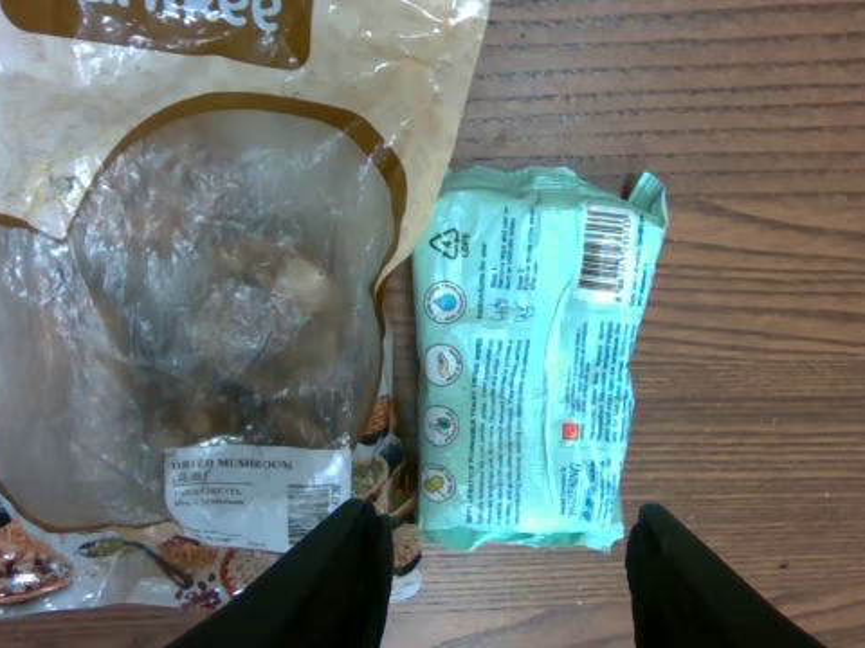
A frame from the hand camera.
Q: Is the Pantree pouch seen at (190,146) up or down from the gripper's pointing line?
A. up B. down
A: A.
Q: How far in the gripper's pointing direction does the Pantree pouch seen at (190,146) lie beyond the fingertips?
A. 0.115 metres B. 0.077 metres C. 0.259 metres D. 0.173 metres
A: B.
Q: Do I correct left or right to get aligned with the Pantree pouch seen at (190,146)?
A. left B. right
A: A.
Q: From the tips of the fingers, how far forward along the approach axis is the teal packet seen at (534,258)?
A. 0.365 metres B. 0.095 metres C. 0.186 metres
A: B.
